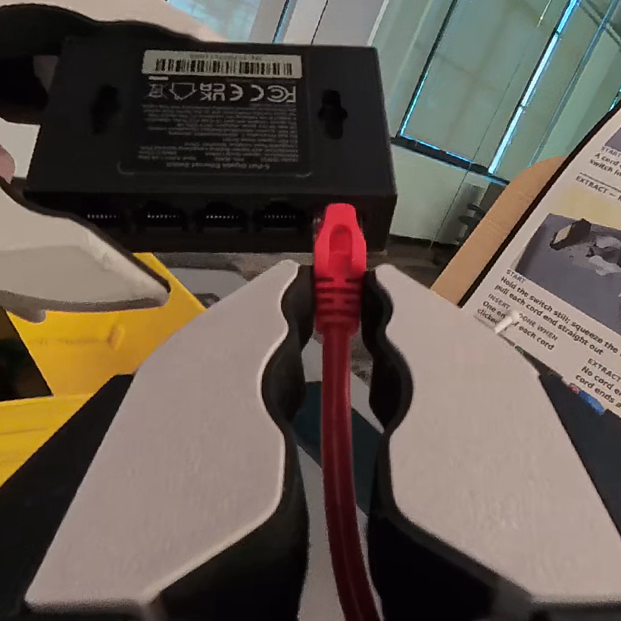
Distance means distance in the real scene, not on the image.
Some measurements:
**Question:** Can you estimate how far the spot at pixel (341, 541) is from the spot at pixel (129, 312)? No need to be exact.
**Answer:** About 511 millimetres

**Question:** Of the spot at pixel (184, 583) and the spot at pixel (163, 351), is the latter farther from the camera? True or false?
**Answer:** True

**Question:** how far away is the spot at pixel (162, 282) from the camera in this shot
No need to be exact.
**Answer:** About 139 millimetres

